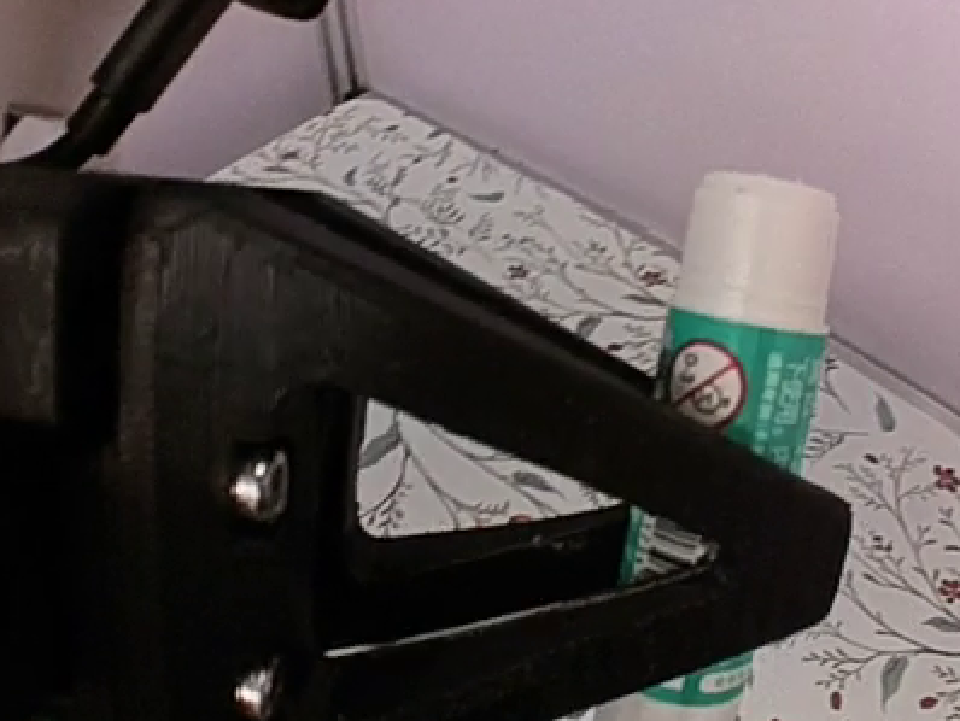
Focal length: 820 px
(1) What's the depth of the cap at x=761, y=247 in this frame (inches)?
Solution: 3.4 in
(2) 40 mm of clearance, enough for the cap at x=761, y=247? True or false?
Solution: true
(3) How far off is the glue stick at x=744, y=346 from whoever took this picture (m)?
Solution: 0.088 m
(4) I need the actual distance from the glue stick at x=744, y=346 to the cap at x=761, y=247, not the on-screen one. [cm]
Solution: 1.1 cm
